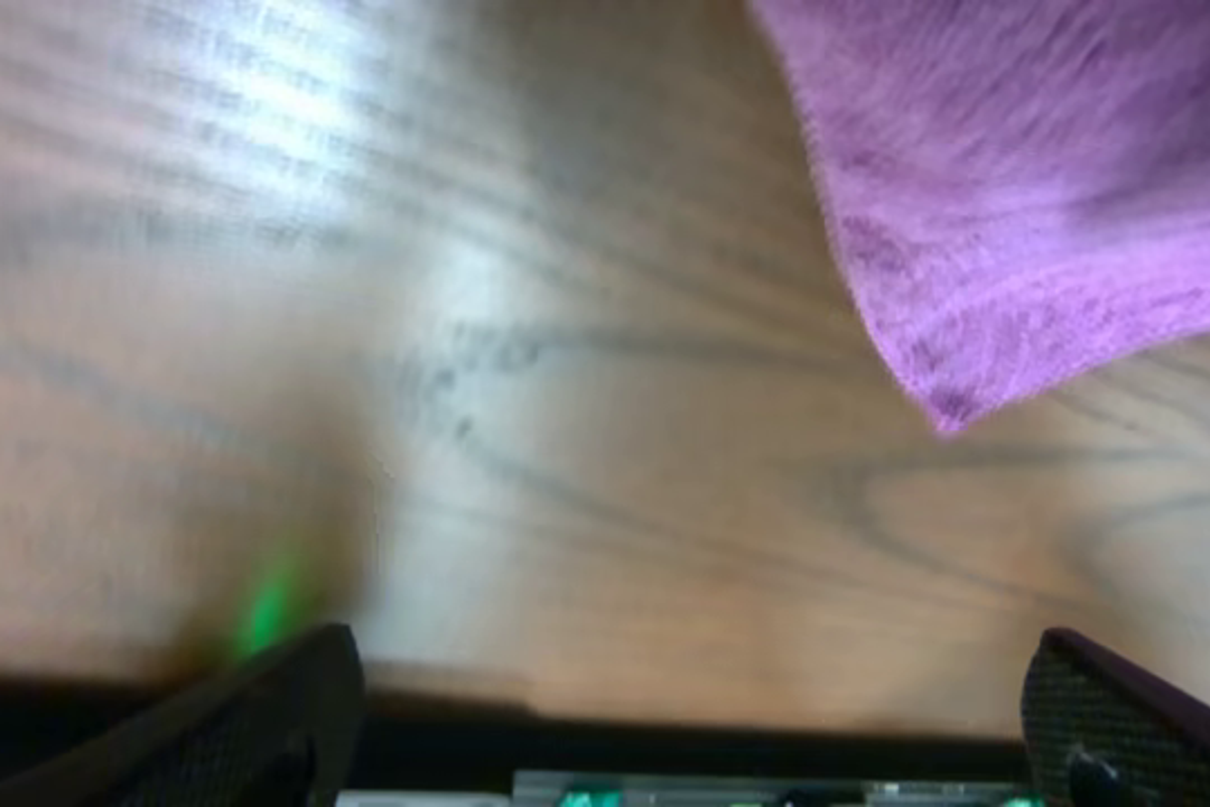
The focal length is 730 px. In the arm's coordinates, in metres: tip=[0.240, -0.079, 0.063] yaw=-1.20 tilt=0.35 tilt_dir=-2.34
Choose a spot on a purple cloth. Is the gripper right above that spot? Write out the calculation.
Purple cloth: at (1108, 167)
Where the gripper would land: (629, 309)
Offset right in the image ≈ 0.088 m
Offset up in the image ≈ 0.030 m
Image right, in the arm's axes = (cos(yaw), sin(yaw)) = (cos(-1.20), sin(-1.20)) = (0.362, -0.932)
Image up, in the arm's axes = (-sin(yaw), cos(yaw)) = (0.932, 0.362)
Move = offset right * image right + offset up * image up = 0.088 * (0.362, -0.932) + 0.030 * (0.932, 0.362) = (0.060, -0.071) m
Goal = tip + move = (0.240, -0.079) + (0.060, -0.071) = (0.300, -0.150) m
Length of the move = sqrt(0.060^2 + (-0.071)^2) = 0.093 m
Lined up (within 0.02 m)? 0.093 >= 0.02, so no
